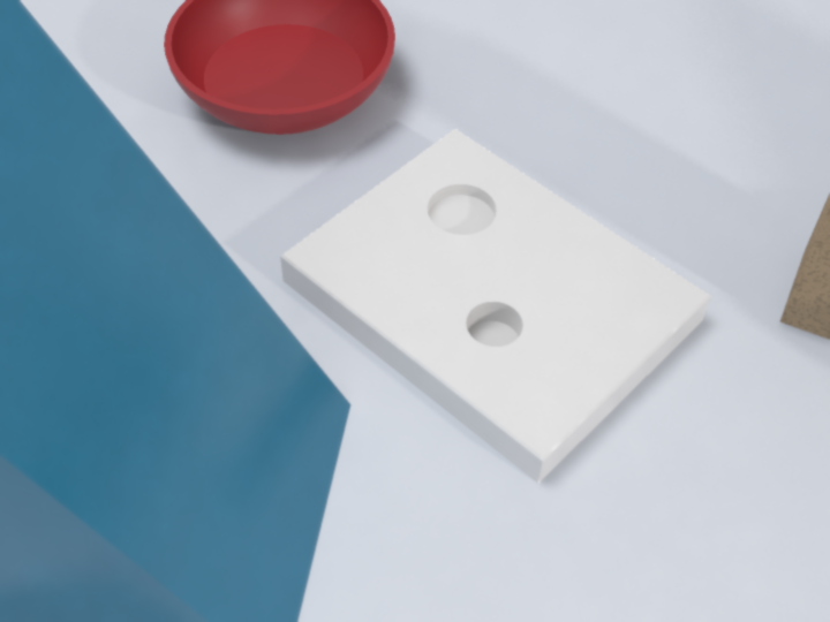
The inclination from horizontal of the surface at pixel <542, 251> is 0 degrees.
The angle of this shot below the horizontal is 52 degrees.
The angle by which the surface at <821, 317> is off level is 90 degrees.
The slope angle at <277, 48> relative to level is 0 degrees.
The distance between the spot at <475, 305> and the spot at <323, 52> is 0.10 meters.
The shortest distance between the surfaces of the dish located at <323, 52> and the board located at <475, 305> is 0.02 meters.
